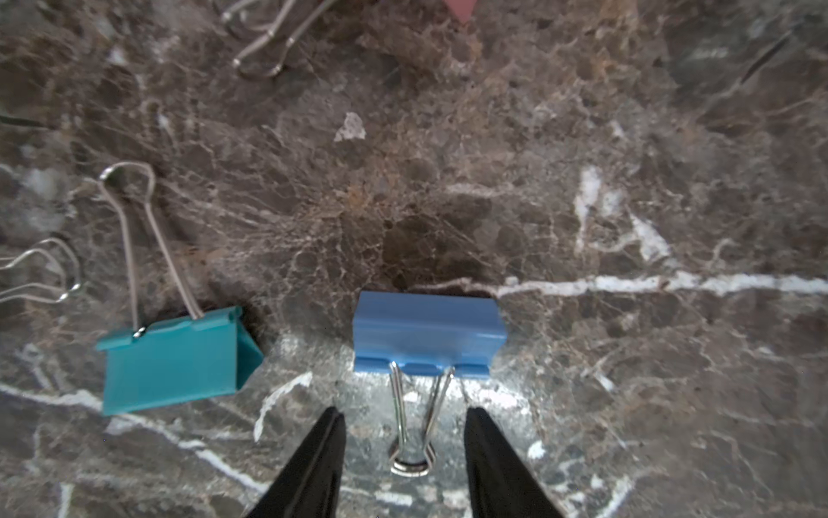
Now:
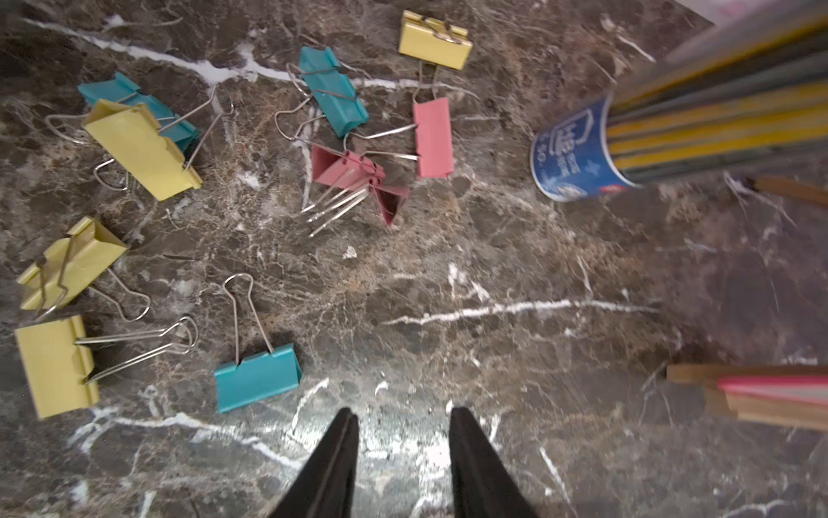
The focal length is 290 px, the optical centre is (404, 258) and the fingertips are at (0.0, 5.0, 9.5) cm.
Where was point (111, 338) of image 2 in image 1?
out of view
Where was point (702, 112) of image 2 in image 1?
out of view
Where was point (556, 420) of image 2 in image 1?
[754, 505]
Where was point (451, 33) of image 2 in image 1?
out of view
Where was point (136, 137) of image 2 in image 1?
out of view
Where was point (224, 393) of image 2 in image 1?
[114, 384]
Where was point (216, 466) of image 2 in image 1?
[148, 470]
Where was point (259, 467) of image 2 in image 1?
[209, 481]
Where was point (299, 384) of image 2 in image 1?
[252, 380]
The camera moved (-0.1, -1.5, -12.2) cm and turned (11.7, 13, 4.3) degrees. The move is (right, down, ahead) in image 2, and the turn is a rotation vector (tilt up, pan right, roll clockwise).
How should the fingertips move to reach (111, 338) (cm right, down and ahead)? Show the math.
Match in image 1: out of view, so can't triangulate
Depth: about 17.5 cm
Right of the camera: about -17.8 cm
Down from the camera: about 4.5 cm
From the fingertips = (right, down, depth) - fingertips = (-17.8, 4.5, 17.5) - (0.0, 5.0, 9.5) = (-17.8, -0.5, 8.0) cm
Would closing now pinch that exact spot? no
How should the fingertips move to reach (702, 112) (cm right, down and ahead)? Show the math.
Match in image 1: out of view, so can't triangulate
Depth: about 13.6 cm
Right of the camera: about 14.0 cm
Down from the camera: about -6.4 cm
From the fingertips = (right, down, depth) - fingertips = (14.0, -6.4, 13.6) - (0.0, 5.0, 9.5) = (14.0, -11.4, 4.1) cm
Would closing now pinch that exact spot? no
